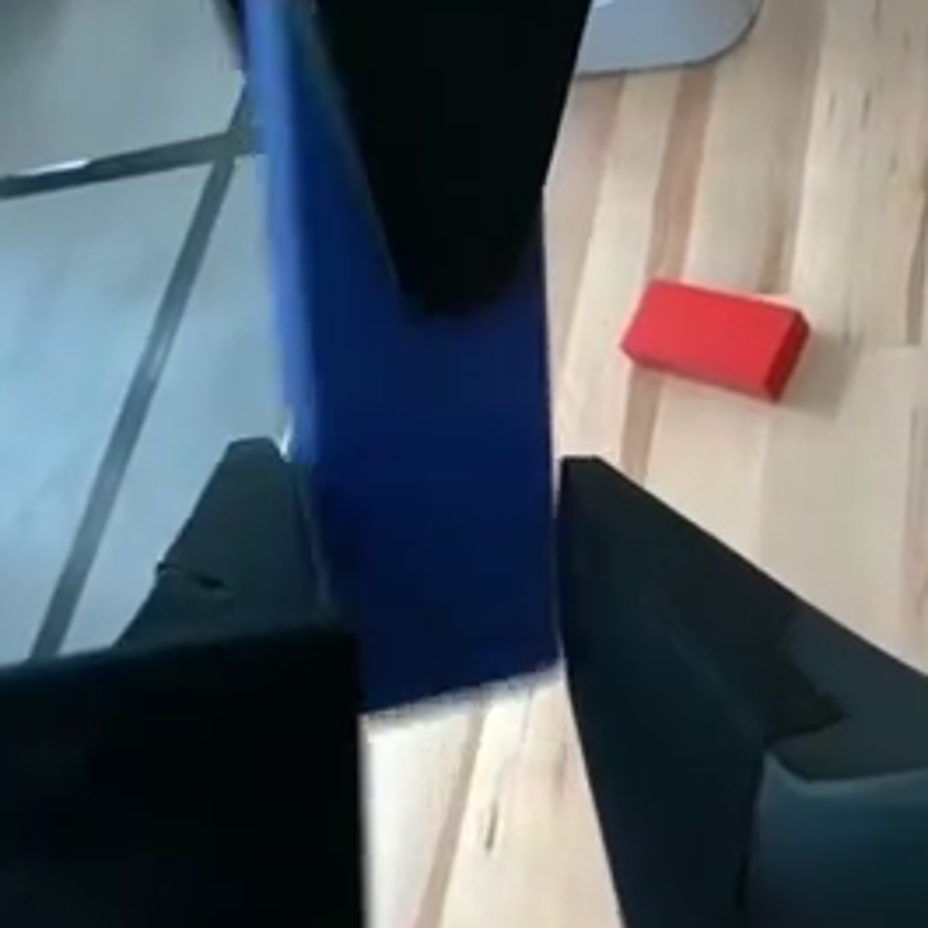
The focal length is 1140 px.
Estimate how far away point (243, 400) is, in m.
1.90
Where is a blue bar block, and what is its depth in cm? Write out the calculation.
Location: (411, 390)
Opposite edges: (281, 334), (542, 304)
Apparent span = √((542 - 281)² + (334 - 304)²) = 263 px
Real span ≈ 2.2 cm
Depth = focal length × real span / apparent span = 1140 × 2.2 / 263 = 9.5 cm
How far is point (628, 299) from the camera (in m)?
0.44
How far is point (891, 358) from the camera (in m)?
0.37
